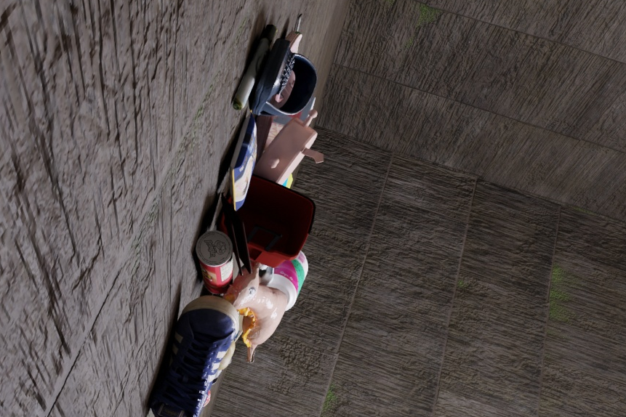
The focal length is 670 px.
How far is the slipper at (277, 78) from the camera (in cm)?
96.9
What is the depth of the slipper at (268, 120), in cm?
114.8
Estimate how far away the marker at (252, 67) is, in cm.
87.1
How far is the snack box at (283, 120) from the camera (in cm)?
129.7
